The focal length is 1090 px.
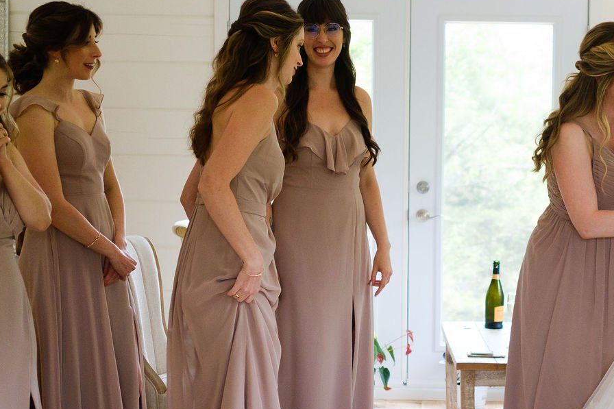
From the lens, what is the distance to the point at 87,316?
11.0 ft

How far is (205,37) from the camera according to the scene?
581cm

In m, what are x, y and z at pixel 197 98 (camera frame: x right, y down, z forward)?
(-0.55, -0.54, 5.81)

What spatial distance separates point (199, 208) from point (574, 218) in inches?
42.0

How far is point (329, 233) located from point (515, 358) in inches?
30.2

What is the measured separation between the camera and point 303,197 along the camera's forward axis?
365 centimetres

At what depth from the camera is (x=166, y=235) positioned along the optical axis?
5.90 meters

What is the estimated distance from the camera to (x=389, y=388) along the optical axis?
5.81m

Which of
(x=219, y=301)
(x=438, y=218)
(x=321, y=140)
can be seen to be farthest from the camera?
(x=438, y=218)

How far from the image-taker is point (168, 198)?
5869mm

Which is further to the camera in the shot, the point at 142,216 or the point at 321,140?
the point at 142,216

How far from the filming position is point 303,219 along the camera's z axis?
3.65 meters

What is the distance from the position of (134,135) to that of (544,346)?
321cm

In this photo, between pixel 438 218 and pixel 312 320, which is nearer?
pixel 312 320

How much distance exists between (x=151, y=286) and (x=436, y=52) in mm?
2112

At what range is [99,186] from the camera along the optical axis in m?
3.43

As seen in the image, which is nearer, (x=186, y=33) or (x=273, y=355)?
(x=273, y=355)

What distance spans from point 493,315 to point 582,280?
75.0 inches

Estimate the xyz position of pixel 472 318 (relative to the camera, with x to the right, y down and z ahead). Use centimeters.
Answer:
(88, 61, 574)

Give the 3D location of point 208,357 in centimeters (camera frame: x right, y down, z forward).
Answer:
(-27, 42, 304)

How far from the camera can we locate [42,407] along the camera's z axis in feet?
10.6

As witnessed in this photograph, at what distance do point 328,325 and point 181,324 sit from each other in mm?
684

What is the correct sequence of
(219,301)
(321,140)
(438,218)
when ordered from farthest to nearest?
1. (438,218)
2. (321,140)
3. (219,301)
